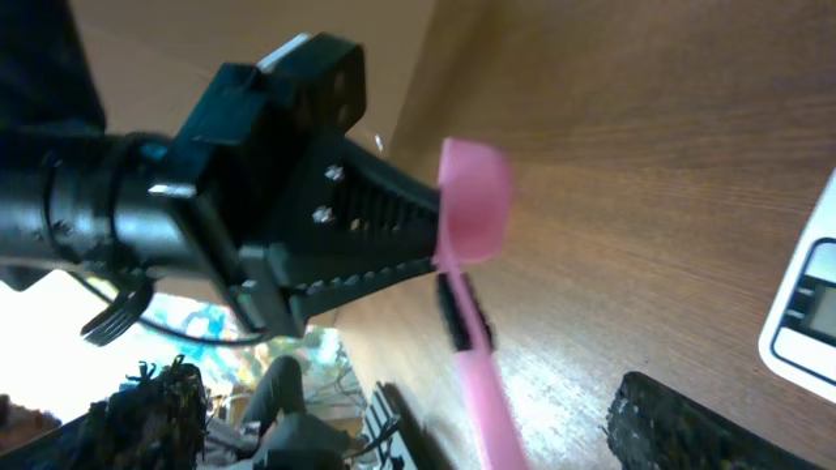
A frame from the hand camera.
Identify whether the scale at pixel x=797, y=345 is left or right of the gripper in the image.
Right
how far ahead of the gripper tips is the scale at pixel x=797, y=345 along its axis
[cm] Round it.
7cm
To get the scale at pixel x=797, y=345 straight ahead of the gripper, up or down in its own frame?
Down
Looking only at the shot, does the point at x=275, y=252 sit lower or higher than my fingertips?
Higher
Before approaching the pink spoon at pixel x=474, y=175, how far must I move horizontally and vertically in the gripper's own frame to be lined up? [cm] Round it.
Right: 2cm; up: 3cm
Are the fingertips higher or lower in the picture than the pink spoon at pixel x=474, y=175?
Lower
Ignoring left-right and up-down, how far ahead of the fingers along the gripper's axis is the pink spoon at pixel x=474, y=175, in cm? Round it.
7cm
